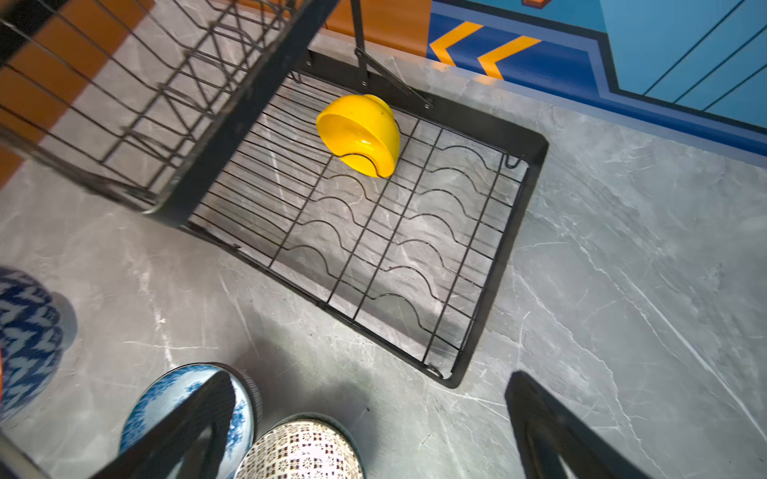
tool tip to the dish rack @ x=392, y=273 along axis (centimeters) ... 23
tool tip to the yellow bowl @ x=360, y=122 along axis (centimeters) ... 25
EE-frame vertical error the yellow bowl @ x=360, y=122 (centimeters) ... 5 up
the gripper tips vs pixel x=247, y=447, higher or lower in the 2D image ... higher
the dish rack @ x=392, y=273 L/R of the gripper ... right
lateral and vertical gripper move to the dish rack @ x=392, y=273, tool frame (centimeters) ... 3 to the right, then 12 down
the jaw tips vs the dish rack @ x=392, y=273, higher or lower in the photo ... lower
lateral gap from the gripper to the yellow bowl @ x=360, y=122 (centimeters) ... 1 to the left
